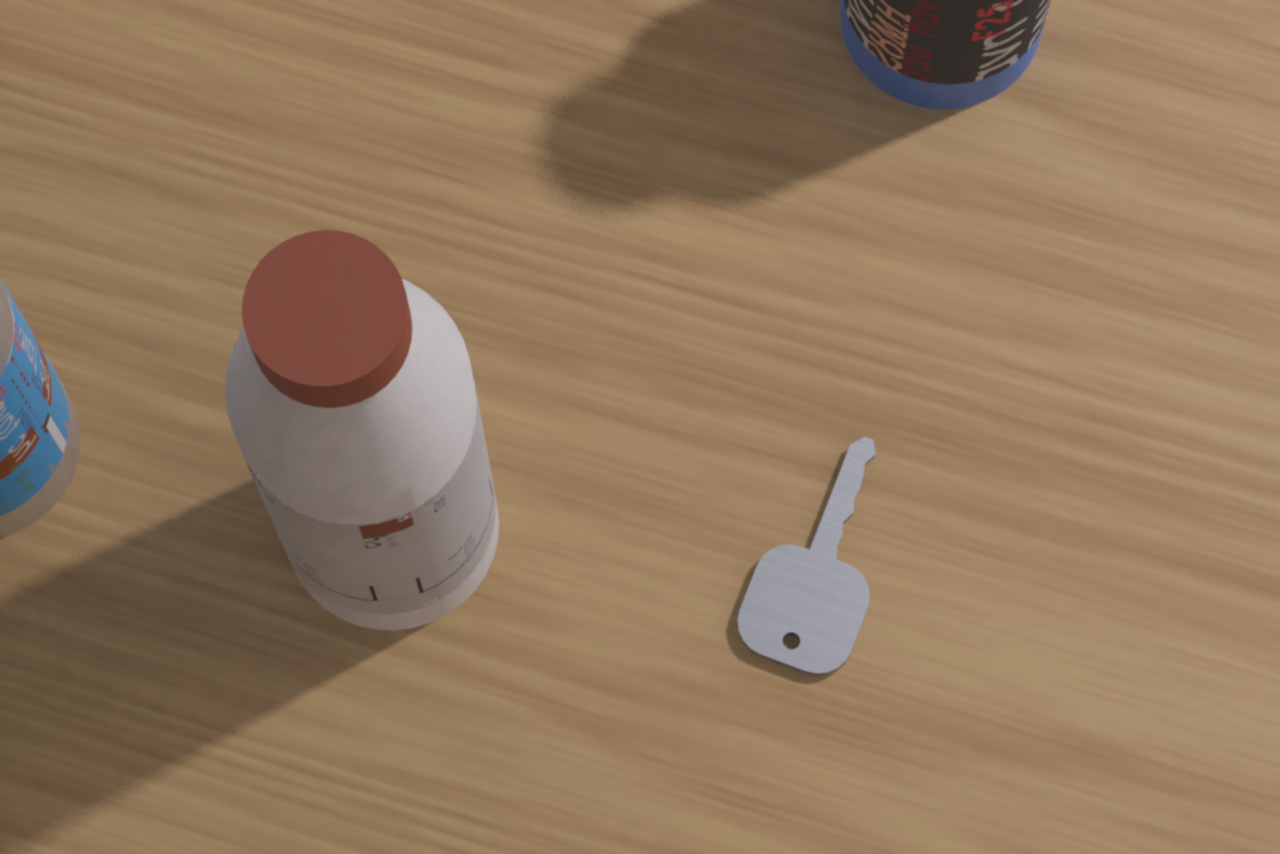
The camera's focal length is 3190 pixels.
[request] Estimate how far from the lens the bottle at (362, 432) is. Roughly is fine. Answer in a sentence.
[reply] The distance from the camera to the bottle at (362, 432) is 60 cm.
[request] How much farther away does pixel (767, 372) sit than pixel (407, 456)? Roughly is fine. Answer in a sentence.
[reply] The additional distance from the camera to pixel (767, 372), beyond pixel (407, 456), is 12 cm.
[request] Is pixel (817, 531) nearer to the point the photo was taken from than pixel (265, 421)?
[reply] No.
